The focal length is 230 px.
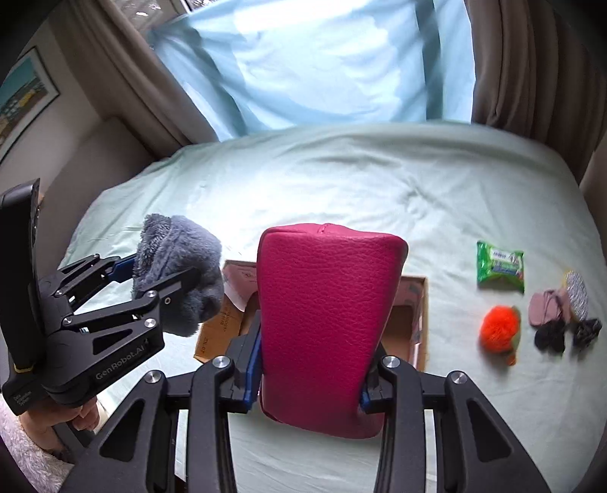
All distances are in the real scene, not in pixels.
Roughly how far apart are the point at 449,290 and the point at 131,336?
41.4cm

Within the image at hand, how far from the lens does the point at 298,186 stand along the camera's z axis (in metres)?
0.575

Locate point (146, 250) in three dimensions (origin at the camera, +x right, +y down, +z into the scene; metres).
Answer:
(-0.127, -0.007, 0.158)

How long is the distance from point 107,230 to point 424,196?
1199mm

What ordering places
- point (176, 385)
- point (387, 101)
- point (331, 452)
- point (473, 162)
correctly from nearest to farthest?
point (176, 385) < point (331, 452) < point (473, 162) < point (387, 101)

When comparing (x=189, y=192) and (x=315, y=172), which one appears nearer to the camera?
(x=315, y=172)

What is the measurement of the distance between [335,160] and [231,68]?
0.722 m

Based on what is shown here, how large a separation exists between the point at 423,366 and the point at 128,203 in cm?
118.5

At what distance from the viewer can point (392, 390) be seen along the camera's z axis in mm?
68

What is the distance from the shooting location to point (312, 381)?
8.5cm

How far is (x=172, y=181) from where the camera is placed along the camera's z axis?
0.871 meters

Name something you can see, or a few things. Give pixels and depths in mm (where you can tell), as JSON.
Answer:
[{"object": "grey pouch", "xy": [186, 244]}, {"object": "green tissue pack", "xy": [500, 267], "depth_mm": 286}, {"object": "orange fluffy ball", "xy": [499, 329]}, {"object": "pale green bedsheet", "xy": [340, 190], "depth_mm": 521}, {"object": "pink leather zip pouch", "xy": [321, 322], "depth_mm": 83}]

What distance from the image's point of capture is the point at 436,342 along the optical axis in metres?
0.304

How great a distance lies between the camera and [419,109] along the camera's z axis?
27.88 inches

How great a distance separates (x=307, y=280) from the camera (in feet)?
0.278

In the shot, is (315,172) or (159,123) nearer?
(315,172)

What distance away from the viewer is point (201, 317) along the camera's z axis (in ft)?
0.551

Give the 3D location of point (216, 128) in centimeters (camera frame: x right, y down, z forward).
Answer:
(-45.5, -68.4, 102.4)
